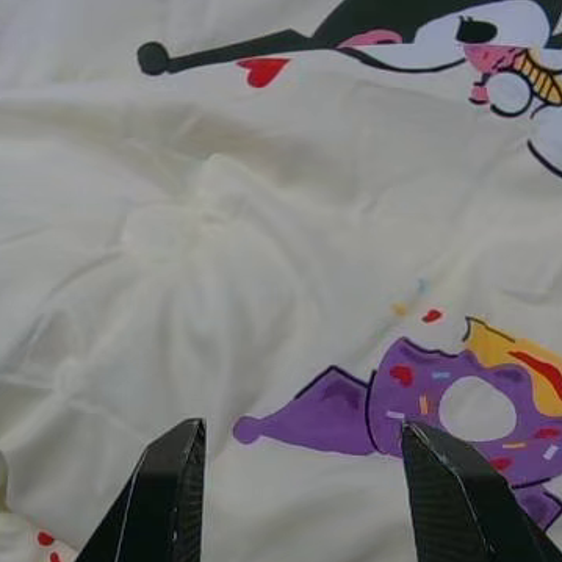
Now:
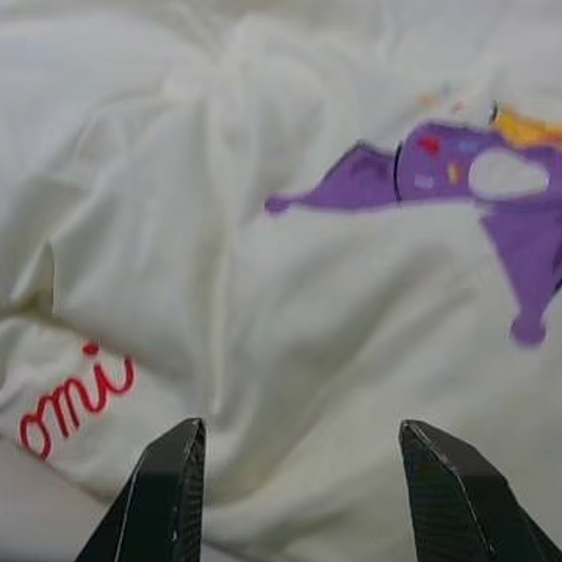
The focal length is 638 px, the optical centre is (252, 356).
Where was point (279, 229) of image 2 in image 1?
[249, 464]
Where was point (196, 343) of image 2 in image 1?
out of view
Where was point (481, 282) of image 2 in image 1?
hidden
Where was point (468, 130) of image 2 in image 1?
[441, 352]
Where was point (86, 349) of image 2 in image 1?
[42, 538]
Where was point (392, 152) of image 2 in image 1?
[365, 378]
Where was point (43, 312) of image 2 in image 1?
out of view
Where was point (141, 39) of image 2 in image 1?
[98, 188]
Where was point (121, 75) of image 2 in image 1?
[77, 246]
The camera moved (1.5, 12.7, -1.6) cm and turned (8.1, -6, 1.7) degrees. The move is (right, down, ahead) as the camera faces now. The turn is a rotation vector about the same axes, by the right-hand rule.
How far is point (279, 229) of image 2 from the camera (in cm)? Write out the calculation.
Same point in image 1: (249, 464)
Lens distortion: small
Without the rotation = (249, 464) rotated by (-8.1, 6, -1.7) degrees = (322, 560)
Parallax in y = 560 - 229 = 331 px
Pixels from centre = 560 - 356 = 204 px
Depth = (focal length · move down - pixels from centre · move ahead) / parallax = (638 · 12.7 - 204 · (-1.6)) / 331 = (8102.6 - (-326.4)) / 331 = 8429 / 331 = 25.5 cm
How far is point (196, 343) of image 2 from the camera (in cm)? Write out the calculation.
Same point in image 1: out of view, so can't triangulate
Depth by eye ≈ 26.2 cm
